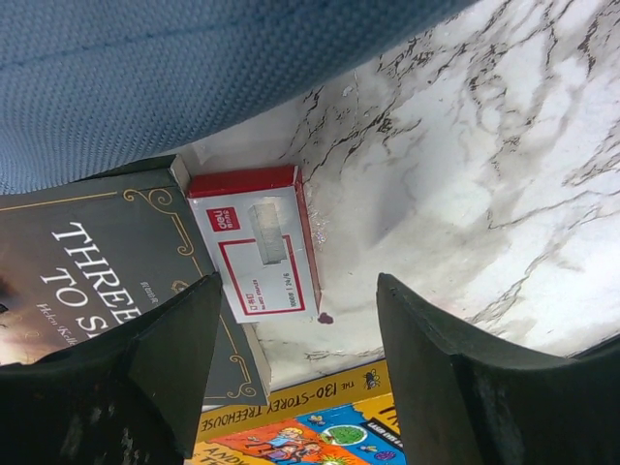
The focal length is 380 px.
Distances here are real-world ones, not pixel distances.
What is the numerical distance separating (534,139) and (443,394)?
0.101 metres

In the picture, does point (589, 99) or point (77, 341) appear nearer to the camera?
point (589, 99)

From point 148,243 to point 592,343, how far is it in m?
0.238

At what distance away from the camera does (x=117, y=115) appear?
62mm

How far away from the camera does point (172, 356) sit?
0.326ft

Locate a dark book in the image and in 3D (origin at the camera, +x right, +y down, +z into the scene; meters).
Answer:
(108,281), at (-0.087, 0.020, 0.159)

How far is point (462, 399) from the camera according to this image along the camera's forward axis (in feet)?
0.211

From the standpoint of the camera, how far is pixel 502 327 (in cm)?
20.1

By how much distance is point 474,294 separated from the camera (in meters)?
0.184

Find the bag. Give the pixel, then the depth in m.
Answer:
(194, 73), 0.052 m

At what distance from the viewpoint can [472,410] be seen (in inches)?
2.38

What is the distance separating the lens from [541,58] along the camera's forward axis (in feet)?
0.377

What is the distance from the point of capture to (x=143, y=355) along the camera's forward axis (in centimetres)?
8.3

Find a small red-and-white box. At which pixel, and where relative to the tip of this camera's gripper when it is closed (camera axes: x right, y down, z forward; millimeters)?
[257,256], offset (-16, -11, -2)

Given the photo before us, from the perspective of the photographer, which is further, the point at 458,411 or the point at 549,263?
the point at 549,263

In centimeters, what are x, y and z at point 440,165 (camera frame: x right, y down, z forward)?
(4.6, -2.6, 13.8)

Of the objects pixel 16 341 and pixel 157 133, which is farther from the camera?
pixel 16 341

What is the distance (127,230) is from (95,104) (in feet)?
0.296

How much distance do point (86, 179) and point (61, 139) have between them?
0.221 feet

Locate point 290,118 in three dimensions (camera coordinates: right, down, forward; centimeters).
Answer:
(-0.8, -3.9, 12.6)
